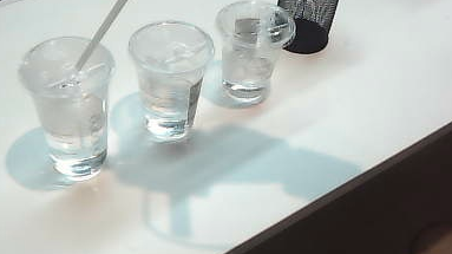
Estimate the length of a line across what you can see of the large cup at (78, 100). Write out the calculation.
Actual size ≈ 15.3 cm
Edges: (55, 38), (102, 162)
Apparent size = sqrt((102 - 55)^2 + (162 - 38)^2) = 133 px
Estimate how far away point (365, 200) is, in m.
1.70
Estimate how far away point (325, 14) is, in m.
0.74
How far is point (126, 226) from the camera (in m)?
0.58
